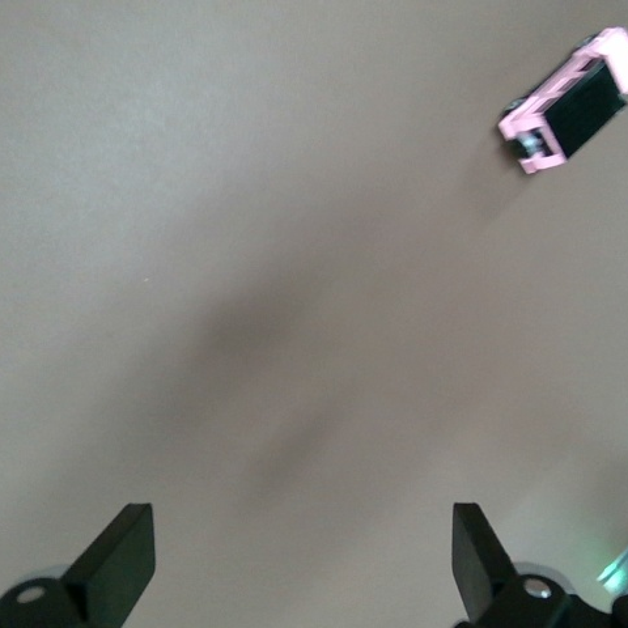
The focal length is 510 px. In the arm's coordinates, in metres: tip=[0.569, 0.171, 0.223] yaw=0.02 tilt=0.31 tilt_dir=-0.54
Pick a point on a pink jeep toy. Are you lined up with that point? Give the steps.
Pink jeep toy: pixel (546, 124)
Spot straight below the gripper: (241, 332)
Offset right in the picture ~ 0.216 m
Offset up in the picture ~ 0.143 m
Picture right, in the arm's axes = (cos(yaw), sin(yaw)) = (cos(0.02), sin(0.02)) = (1.000, 0.020)
Picture up, in the arm's axes = (-sin(yaw), cos(yaw)) = (-0.020, 1.000)
Move = offset right * picture right + offset up * picture up = 0.216 * (1.000, 0.020) + 0.143 * (-0.020, 1.000) = (0.213, 0.147) m
New position = tip + move = (0.569, 0.171) + (0.213, 0.147) = (0.782, 0.318) m
Distance to move = sqrt(0.213**2 + 0.147**2) = 0.259 m
Lined up (within 0.02 m)? 0.259 >= 0.02, so no
